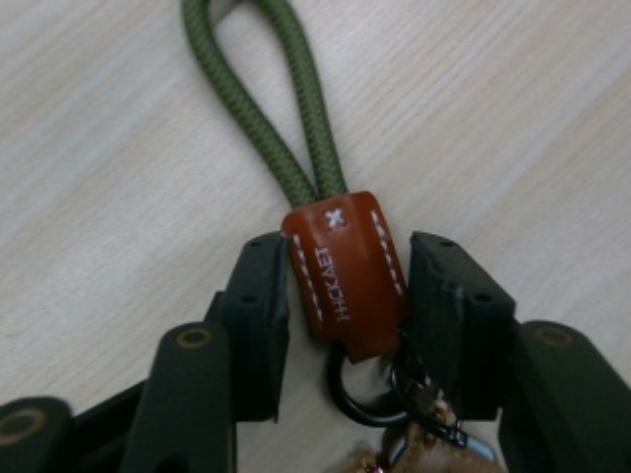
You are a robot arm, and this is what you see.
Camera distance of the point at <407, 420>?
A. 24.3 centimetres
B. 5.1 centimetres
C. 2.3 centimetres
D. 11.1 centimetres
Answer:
D
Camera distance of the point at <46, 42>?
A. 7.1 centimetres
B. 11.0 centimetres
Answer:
B
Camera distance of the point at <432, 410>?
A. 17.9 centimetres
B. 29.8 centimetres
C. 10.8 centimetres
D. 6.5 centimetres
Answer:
C
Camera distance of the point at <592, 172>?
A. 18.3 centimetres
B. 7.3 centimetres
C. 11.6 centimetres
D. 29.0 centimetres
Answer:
C
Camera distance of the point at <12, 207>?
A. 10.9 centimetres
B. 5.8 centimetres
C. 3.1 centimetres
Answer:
A
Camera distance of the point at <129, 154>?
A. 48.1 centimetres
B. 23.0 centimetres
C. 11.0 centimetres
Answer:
C
